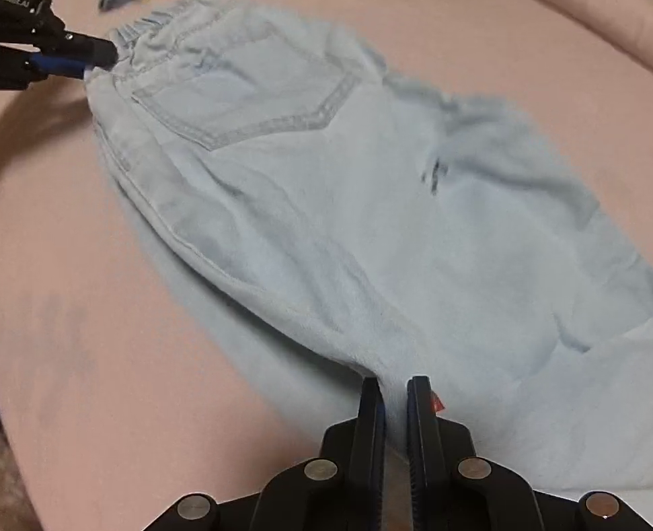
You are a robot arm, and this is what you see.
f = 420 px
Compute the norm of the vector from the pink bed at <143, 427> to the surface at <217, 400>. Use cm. A string stretched from the pink bed at <143, 427> to the surface at <217, 400> would measure 3.3 cm.
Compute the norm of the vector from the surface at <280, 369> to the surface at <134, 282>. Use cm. A string stretched from the surface at <280, 369> to the surface at <134, 282> would measure 7.6 cm.
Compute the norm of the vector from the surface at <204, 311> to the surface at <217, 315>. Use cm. A string stretched from the surface at <204, 311> to the surface at <217, 315> would measure 0.6 cm.
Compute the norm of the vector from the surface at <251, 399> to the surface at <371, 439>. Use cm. A string stretched from the surface at <251, 399> to the surface at <371, 439> would measure 6.5 cm.
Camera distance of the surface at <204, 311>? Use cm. The surface at <204, 311> lies at roughly 14.2 cm from the camera.
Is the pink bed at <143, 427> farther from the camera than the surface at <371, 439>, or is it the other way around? When the pink bed at <143, 427> and the surface at <371, 439> are compared by camera distance, the farther is the pink bed at <143, 427>.
